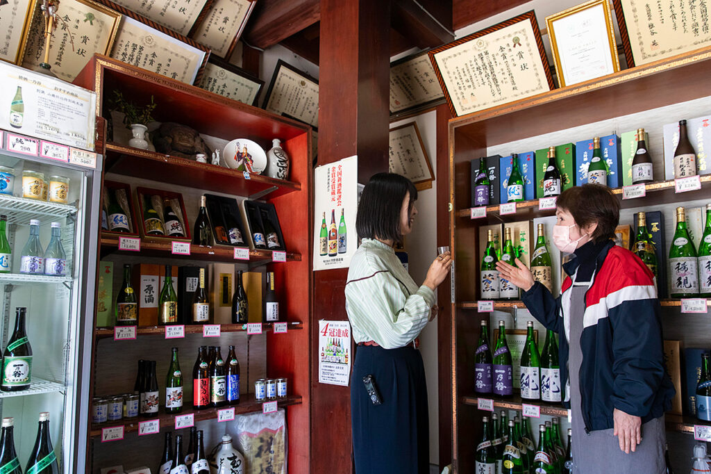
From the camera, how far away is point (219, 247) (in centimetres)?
254

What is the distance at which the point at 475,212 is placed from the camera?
8.73 feet

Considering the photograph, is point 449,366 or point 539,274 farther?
point 449,366

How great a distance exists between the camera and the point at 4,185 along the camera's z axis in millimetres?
1792

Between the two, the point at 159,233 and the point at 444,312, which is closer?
the point at 159,233

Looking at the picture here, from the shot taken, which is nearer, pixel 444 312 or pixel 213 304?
pixel 213 304

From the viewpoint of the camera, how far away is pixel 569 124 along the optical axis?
8.95ft

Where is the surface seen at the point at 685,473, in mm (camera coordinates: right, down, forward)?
(1496, 1071, 2283)

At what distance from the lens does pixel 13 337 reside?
1.90 meters

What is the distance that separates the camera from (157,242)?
7.56 ft

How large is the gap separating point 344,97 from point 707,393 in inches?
84.3

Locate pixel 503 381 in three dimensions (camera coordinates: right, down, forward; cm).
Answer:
(75, 74, 256)

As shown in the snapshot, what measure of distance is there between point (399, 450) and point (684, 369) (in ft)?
4.52

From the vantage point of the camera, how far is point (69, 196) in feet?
6.34

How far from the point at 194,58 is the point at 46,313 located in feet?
5.24

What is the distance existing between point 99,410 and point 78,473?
40 centimetres

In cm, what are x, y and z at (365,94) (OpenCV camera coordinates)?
(5, -75, 266)

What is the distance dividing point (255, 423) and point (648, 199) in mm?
2281

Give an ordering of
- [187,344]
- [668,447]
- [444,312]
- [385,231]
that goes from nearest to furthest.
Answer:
[385,231]
[668,447]
[187,344]
[444,312]

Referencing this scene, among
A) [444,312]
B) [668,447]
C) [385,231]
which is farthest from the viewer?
[444,312]

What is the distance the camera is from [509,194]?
105 inches

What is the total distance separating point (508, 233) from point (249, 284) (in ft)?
4.79

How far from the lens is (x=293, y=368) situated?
2.82 m
